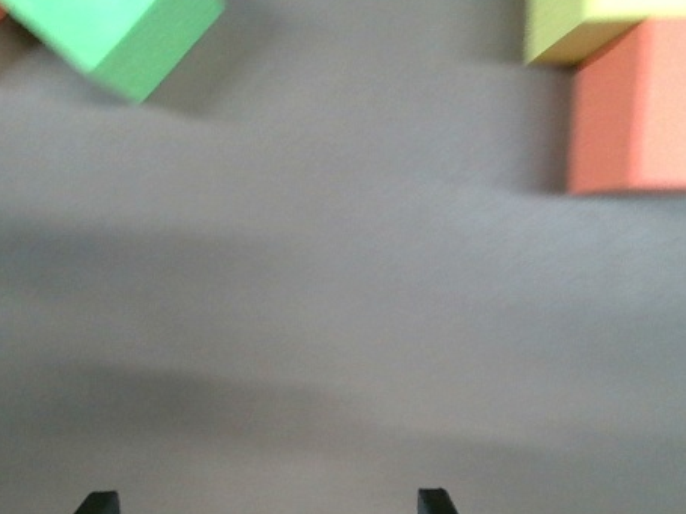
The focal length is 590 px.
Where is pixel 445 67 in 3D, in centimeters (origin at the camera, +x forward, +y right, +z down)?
(27.8, 4.7, -8.7)

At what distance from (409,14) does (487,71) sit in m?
0.045

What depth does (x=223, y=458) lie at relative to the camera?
0.929 feet

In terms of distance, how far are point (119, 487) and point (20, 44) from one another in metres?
0.222

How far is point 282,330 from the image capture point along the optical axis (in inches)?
11.07

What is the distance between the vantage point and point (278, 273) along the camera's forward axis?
0.919 ft

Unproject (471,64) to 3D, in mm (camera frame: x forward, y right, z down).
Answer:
(278, 59, -88)

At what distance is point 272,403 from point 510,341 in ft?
0.391

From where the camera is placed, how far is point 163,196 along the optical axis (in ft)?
0.910

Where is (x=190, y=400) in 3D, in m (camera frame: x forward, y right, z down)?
(0.282, -0.076, 0.071)

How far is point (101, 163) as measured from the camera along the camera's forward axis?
0.906ft

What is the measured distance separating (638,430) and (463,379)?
0.089m

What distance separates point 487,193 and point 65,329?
21.5 centimetres

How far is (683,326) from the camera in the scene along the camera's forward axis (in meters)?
0.284

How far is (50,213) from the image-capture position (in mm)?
277

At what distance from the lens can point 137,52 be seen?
0.763ft

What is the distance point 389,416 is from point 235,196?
0.427ft

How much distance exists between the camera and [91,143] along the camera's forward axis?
0.904ft
